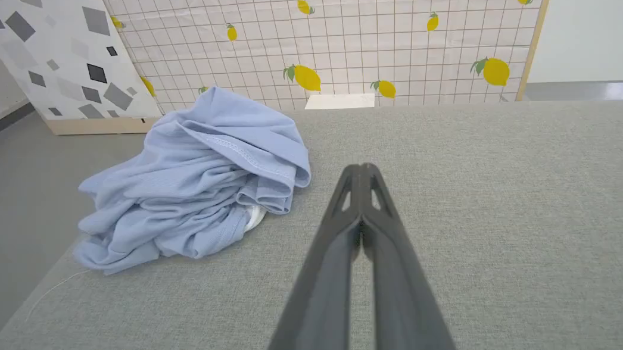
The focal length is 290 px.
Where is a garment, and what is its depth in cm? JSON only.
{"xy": [202, 181], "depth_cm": 23.1}
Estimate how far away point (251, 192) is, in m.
0.260
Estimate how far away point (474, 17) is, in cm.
79.7
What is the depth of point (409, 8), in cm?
79.7
